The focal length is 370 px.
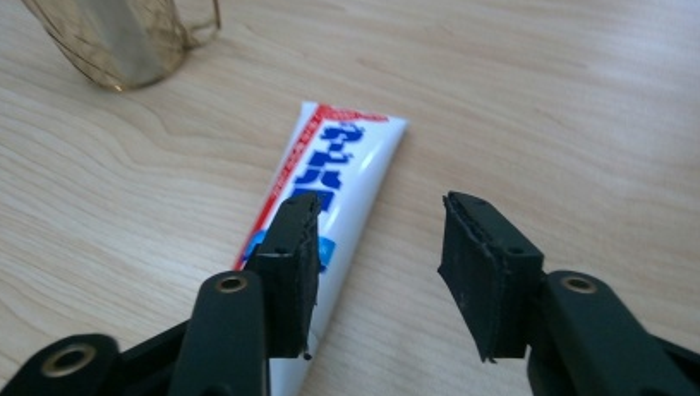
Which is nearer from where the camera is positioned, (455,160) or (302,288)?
(302,288)

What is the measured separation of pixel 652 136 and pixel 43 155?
1.133ft

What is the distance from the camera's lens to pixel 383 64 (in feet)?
0.817

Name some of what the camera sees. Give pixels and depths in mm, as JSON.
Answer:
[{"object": "toothpaste", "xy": [340, 172], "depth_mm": 164}, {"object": "cup", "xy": [117, 35], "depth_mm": 210}]

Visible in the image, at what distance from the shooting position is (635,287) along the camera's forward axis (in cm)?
16.3

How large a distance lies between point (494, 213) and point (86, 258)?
0.585ft

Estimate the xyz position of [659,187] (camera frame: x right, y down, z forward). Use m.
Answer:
(0.162, -0.005, 0.193)

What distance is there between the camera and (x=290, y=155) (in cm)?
17.3

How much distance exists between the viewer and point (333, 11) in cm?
28.5

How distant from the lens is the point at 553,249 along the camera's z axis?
17.3 cm

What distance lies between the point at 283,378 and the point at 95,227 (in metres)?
0.132

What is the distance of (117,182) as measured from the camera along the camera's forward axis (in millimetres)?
195

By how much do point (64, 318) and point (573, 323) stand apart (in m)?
0.186

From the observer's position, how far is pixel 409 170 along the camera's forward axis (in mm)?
199

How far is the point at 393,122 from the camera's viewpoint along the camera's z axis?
0.650ft

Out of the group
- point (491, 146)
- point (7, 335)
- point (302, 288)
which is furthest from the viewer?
point (491, 146)

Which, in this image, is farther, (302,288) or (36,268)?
(36,268)

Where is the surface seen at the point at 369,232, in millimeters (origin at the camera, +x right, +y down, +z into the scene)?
(9, 16, 178)
